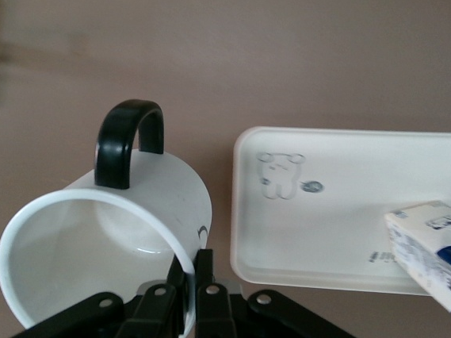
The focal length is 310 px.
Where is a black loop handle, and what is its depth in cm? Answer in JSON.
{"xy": [131, 116], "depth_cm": 13.3}
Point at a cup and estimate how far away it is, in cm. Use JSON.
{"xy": [108, 232], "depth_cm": 20.6}
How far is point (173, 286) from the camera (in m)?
0.123
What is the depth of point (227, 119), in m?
0.406
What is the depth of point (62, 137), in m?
0.432
